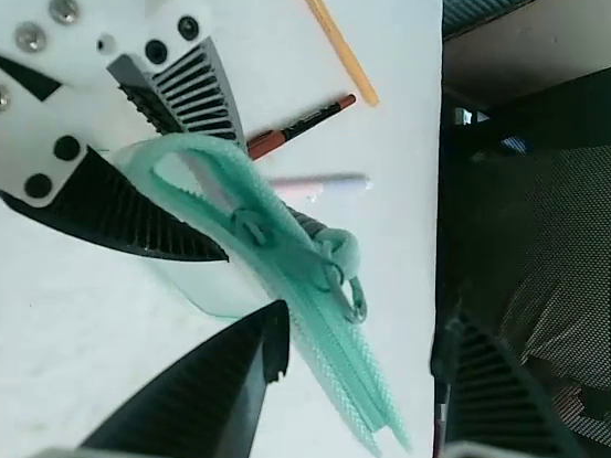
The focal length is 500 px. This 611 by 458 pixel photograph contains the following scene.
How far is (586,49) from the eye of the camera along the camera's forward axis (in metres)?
1.048

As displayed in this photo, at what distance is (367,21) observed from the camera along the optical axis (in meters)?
0.465

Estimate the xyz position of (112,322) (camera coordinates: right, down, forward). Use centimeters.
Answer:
(-11.7, 5.7, 30.3)

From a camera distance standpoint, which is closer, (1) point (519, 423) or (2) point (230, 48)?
(1) point (519, 423)

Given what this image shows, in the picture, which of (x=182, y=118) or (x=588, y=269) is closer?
(x=182, y=118)

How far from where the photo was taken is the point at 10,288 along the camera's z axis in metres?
0.265

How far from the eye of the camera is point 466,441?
0.267ft

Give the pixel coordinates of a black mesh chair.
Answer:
[548,247]

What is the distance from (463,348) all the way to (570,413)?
57.8 cm

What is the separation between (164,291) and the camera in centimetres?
32.5

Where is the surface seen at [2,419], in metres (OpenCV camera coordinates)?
(-0.160, 0.101, 0.265)

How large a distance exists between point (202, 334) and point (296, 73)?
0.217 meters

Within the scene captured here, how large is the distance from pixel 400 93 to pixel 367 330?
23.7 cm

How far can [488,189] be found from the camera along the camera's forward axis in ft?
2.303

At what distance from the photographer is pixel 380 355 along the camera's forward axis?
0.473m

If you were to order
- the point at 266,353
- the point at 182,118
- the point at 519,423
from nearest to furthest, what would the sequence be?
1. the point at 519,423
2. the point at 266,353
3. the point at 182,118

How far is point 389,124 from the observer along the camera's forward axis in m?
0.488

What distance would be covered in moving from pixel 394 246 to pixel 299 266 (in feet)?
1.106
